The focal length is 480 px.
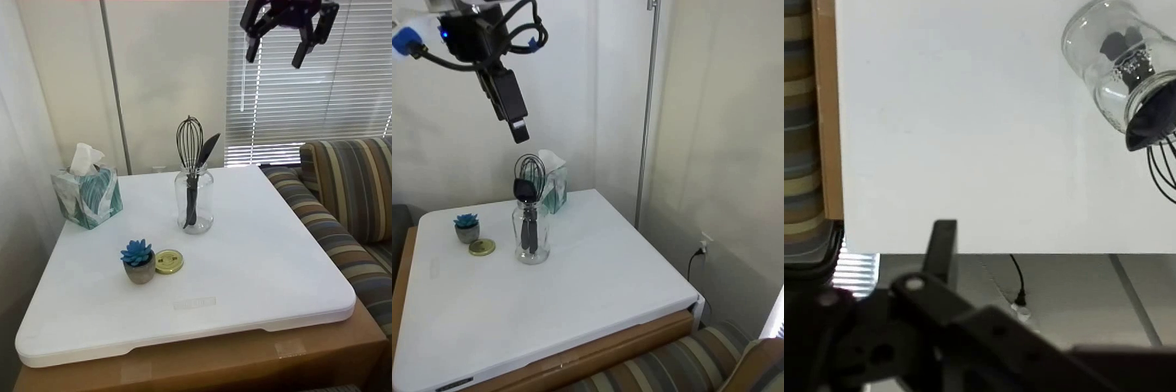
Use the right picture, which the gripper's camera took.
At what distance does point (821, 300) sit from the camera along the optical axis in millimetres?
107

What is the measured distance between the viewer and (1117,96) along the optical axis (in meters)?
0.387

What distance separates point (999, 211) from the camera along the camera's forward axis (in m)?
0.652

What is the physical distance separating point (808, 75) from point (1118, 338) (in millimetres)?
890

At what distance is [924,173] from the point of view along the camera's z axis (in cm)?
60.0

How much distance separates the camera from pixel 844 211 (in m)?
0.625

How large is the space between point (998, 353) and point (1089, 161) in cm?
55.4

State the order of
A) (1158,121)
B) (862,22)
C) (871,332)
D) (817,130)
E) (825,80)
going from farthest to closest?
(817,130) > (825,80) > (862,22) > (1158,121) > (871,332)

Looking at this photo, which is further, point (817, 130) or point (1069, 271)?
point (1069, 271)

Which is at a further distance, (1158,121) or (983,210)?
(983,210)

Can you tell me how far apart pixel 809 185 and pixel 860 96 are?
19.0 centimetres

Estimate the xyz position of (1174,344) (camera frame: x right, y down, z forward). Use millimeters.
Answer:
(451, 345, 1112)

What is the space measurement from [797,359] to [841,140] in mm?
494

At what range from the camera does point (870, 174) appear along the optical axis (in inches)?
23.33

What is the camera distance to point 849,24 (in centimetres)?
47.8

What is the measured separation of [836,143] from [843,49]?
0.126m

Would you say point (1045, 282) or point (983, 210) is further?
point (1045, 282)

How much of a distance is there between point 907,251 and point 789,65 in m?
0.280

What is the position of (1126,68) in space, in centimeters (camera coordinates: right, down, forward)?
(11.9, -10.3, 38.3)

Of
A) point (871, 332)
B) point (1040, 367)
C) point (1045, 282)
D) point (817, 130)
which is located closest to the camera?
point (1040, 367)

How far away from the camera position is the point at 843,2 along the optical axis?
46.5 centimetres

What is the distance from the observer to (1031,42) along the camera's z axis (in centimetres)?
51.0

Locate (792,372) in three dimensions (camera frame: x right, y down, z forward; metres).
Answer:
(-0.033, 0.031, 0.088)
